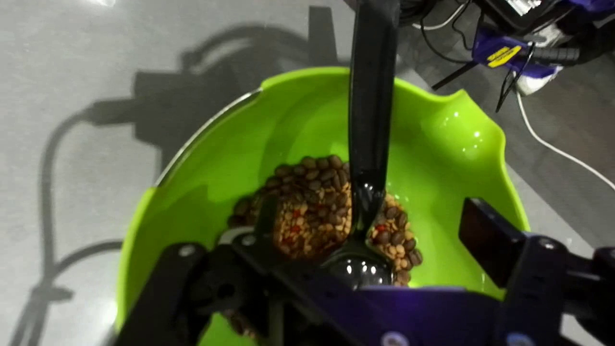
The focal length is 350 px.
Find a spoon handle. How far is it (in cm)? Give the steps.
Location: (376, 19)
Edge pixels: (348, 118), (390, 121)
Size in the image = √((390 - 348)² + (121 - 118)²) = 42 px
Real size ≈ 1.8 cm
Distance from the camera = focal length · real size / size in the image = 350 · 1.8 / 42 = 15.0 cm
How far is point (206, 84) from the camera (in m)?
0.237
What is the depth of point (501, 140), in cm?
18.8
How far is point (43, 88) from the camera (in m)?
0.212
